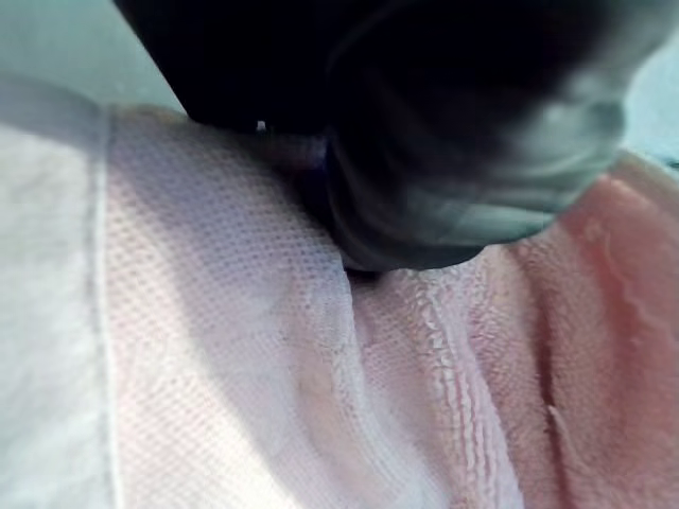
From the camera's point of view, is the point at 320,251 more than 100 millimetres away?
no

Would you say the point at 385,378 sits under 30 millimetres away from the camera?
no

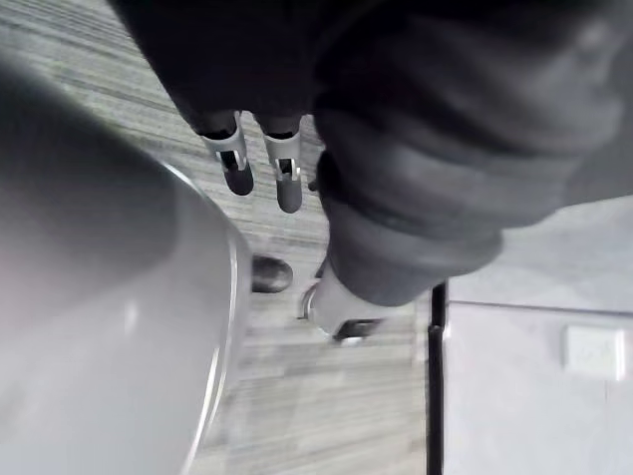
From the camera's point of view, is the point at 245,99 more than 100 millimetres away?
no

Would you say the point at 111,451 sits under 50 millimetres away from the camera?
no

